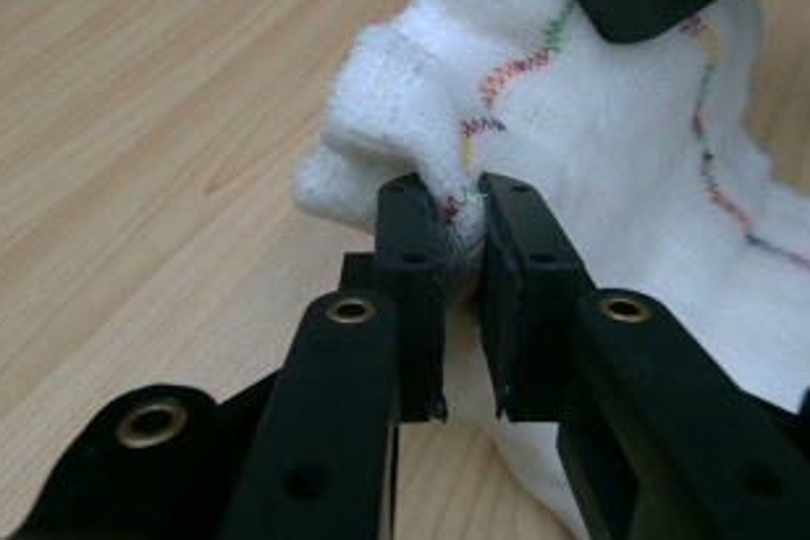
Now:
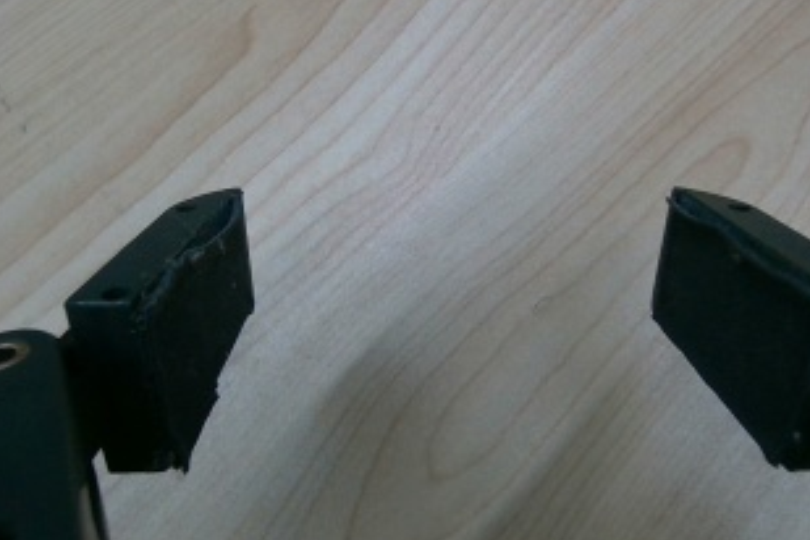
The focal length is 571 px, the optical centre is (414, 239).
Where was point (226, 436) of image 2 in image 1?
out of view
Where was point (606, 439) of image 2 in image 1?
out of view
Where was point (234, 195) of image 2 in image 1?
on the gripper
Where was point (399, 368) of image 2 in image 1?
out of view
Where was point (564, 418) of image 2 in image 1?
out of view
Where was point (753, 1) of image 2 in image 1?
out of view
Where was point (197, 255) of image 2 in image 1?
on the gripper
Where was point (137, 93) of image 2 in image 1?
out of view
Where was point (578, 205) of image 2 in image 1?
out of view
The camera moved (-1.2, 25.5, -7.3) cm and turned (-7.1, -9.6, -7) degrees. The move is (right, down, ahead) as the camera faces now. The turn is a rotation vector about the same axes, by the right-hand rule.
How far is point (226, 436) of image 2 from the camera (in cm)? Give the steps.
Match in image 1: out of view, so can't triangulate
Depth ≈ 12.0 cm
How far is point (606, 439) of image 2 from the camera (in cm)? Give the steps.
Match in image 1: out of view, so can't triangulate
Depth ≈ 11.1 cm
